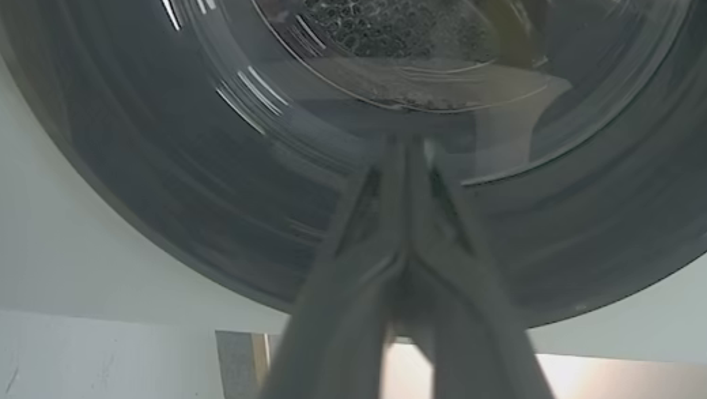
the spot at pixel 632,342 distance from viewpoint = 44.5 cm
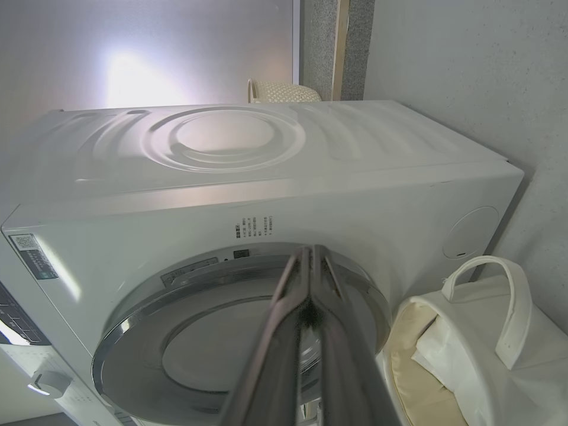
the spot at pixel 17,66 distance from viewpoint = 92.2 cm
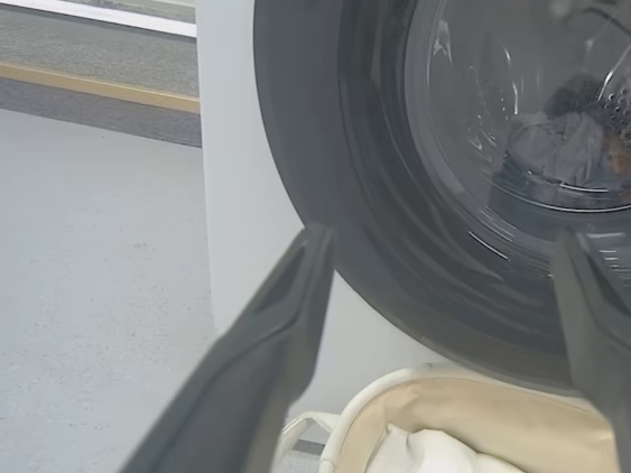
the spot at pixel 112,19 distance from viewpoint = 115.6 cm
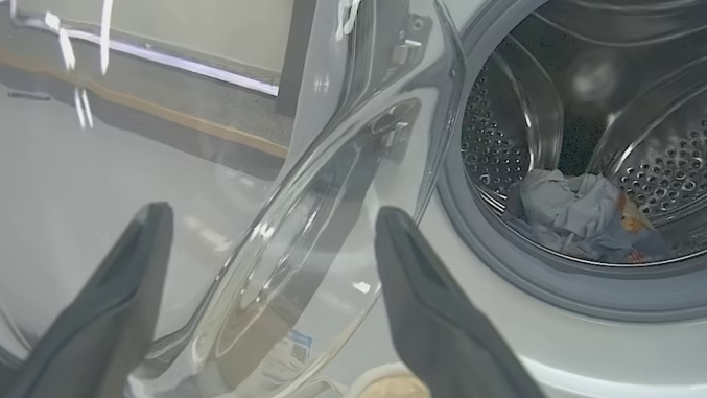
the spot at pixel 697,334 distance from viewpoint = 46.8 cm
